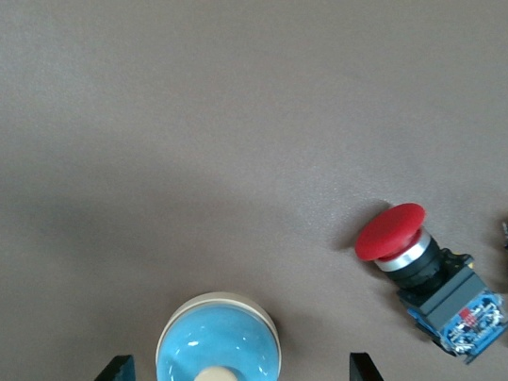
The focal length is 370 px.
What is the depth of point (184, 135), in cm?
18.9
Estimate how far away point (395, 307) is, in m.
0.202
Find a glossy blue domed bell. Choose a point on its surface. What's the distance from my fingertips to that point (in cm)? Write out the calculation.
Where the fingertips would meet: at (241, 360), depth ~ 16.4 cm
Glossy blue domed bell: at (219, 372), depth ~ 15.6 cm
Ahead = object depth - fingertip depth = 15.6 - 16.4 = -0.8 cm
Right of the fingertips ~ -0.9 cm
Down from the fingertips ~ 0.3 cm
Distance = sqrt(ahead**2 + right**2 + down**2) = sqrt((-0.8)**2 + (-0.9)**2 + 0.3**2) = 1.2 cm
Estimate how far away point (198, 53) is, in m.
0.187
